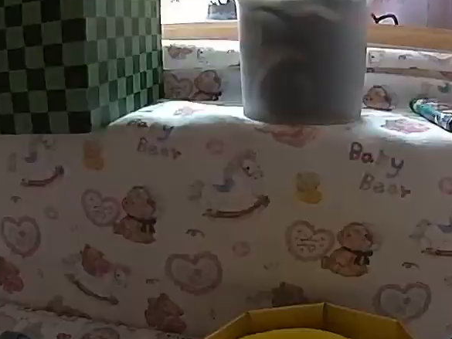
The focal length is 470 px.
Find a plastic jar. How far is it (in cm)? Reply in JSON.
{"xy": [301, 0], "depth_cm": 25.1}
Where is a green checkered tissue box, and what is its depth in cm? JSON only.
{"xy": [31, 25], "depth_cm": 24.0}
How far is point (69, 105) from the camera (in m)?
0.255
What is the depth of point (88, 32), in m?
0.241
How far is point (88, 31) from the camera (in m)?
0.241
